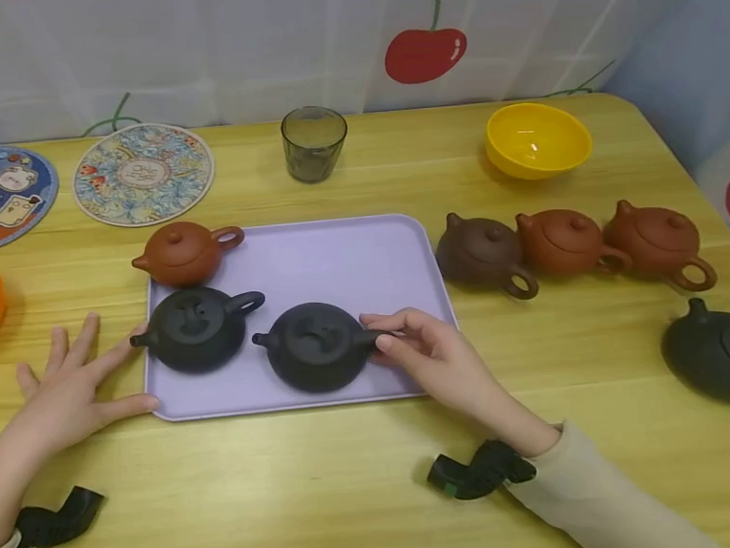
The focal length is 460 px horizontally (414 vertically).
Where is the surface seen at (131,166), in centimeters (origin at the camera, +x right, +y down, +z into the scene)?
(-29.2, -15.1, 52.5)

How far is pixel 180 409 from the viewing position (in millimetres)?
393

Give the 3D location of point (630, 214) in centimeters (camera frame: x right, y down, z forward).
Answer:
(25.9, -6.7, 51.4)

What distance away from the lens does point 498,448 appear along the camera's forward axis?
38.2cm

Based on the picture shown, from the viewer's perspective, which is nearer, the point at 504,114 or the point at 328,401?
the point at 328,401

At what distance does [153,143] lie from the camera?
0.545 metres

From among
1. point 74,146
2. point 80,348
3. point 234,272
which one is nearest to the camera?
point 80,348

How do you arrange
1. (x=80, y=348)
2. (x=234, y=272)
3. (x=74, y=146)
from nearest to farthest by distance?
(x=80, y=348) → (x=234, y=272) → (x=74, y=146)

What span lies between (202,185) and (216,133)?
0.103 meters

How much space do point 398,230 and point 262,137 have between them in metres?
0.238

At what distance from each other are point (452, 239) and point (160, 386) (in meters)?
0.326

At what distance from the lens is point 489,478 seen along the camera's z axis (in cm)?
38.0

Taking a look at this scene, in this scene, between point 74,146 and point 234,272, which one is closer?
point 234,272

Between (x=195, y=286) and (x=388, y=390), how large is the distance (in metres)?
0.221

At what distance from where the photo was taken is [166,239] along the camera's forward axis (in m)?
0.410

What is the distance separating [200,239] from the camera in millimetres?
430

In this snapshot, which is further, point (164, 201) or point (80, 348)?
point (164, 201)

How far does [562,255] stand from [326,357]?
0.860 ft

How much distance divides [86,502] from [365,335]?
275 mm

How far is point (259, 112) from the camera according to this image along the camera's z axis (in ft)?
1.956

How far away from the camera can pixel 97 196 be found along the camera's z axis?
1.627 ft

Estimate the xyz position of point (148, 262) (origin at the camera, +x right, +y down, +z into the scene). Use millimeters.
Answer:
(-210, -12, 415)

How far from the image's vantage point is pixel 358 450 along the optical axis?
409mm
